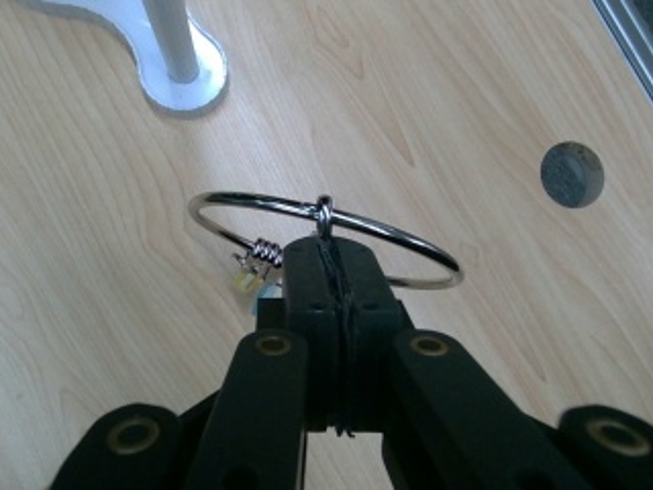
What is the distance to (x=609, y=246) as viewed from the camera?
0.342 metres

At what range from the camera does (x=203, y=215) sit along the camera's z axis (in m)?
0.282

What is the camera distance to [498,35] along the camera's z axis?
0.339 m

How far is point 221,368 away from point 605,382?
27.1 cm

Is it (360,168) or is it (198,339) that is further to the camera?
(360,168)

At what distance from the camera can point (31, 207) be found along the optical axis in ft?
0.878

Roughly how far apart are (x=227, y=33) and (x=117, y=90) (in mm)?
85

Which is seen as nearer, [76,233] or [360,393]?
[360,393]

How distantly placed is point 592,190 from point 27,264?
1.298ft

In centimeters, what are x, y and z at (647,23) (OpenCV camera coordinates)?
(73.9, -51.2, 109.8)

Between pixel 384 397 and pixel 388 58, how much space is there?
0.956 ft

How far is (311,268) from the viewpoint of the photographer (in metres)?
0.101

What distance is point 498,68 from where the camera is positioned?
0.337m

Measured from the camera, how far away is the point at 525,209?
332 mm

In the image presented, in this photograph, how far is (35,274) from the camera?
264 mm

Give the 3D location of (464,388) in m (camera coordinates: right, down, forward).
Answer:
(0.019, 0.020, 0.064)

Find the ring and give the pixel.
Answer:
[262,203]

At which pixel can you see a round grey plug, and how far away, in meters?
(570, 174), 0.342 meters

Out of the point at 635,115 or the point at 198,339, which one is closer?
the point at 198,339
